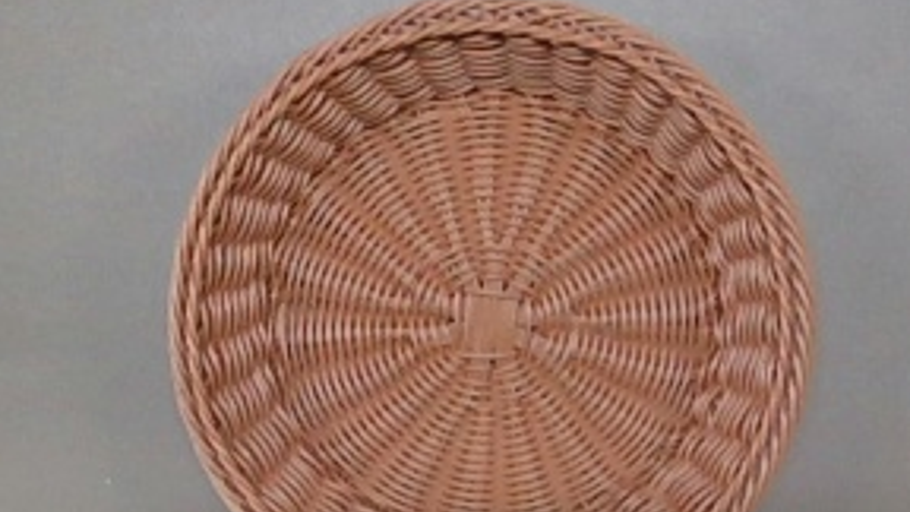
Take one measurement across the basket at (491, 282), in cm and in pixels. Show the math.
Real size ≈ 29.1 cm
Edges: (172, 317), (810, 317)
Size in pixels = 810 - 172 = 638 px
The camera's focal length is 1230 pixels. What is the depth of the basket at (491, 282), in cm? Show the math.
Depth = focal length × real size / size in pixels = 1230 × 29.1 / 638 = 56.1 cm
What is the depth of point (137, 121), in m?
0.60
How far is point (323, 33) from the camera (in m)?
0.59
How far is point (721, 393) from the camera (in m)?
0.59
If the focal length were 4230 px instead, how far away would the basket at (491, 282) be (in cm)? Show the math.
Depth = focal length × real size / size in pixels = 4230 × 29.1 / 638 = 192.9 cm
